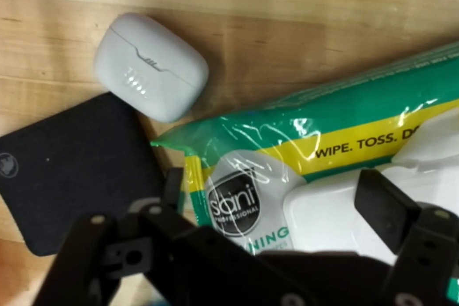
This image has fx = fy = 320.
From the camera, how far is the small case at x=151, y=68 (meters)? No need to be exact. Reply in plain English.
The depth of the small case at x=151, y=68 is 0.18 m.
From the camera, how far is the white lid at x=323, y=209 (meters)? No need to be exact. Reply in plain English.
The depth of the white lid at x=323, y=209 is 0.16 m.
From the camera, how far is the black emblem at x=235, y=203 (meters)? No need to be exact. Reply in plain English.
The depth of the black emblem at x=235, y=203 is 0.16 m.
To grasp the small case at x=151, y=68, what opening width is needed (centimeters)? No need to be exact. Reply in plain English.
The breadth of the small case at x=151, y=68 is about 6 cm.
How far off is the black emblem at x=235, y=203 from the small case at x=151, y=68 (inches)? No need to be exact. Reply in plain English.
distance from the small case at x=151, y=68 to the black emblem at x=235, y=203 is roughly 3 in
